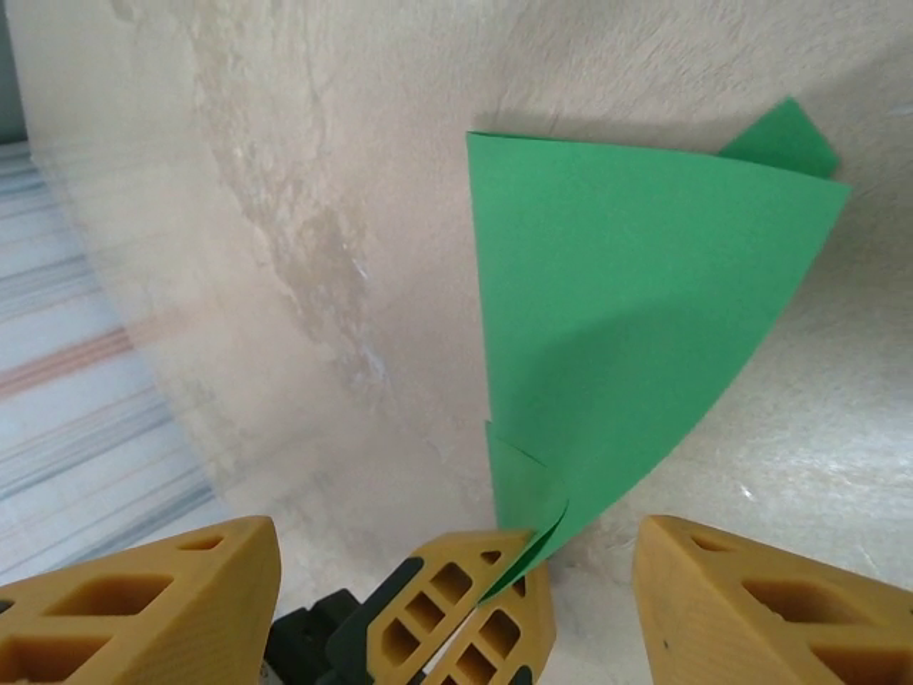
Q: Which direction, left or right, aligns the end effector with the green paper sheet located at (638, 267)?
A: I'm going with right.
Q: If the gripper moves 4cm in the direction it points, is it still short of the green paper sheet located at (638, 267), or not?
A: yes
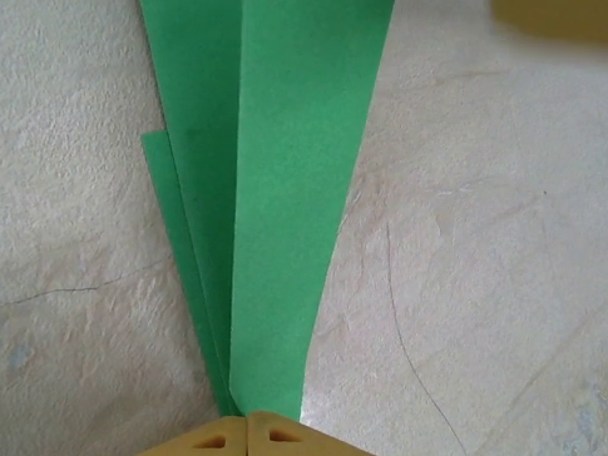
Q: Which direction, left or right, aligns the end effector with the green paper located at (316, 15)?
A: I'm going with right.
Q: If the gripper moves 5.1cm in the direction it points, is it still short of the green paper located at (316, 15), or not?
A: no
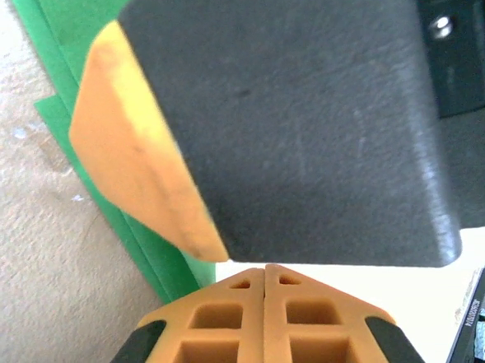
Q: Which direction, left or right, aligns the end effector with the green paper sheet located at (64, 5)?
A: I'm going with left.
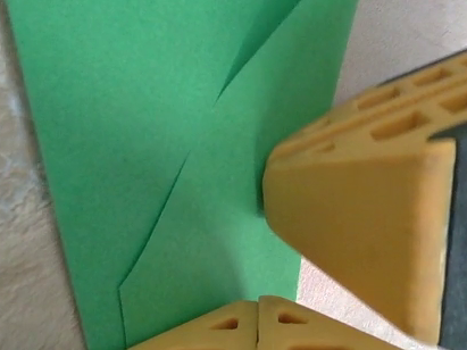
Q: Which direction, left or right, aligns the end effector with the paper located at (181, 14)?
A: I'm going with left.
